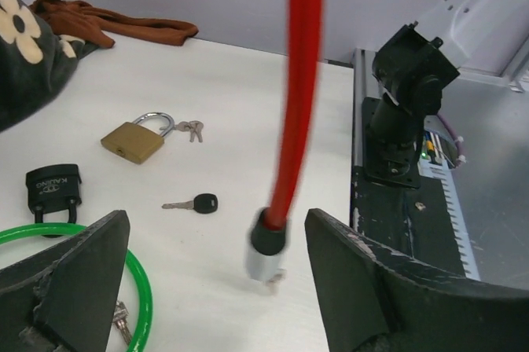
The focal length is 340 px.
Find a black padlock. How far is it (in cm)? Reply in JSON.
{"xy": [51, 181], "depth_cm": 37.2}
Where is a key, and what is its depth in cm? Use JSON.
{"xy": [203, 204], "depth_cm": 38.9}
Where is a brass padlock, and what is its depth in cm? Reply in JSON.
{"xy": [132, 141], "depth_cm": 44.4}
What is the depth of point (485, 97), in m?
0.610
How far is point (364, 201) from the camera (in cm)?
41.3
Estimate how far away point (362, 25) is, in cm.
69.1
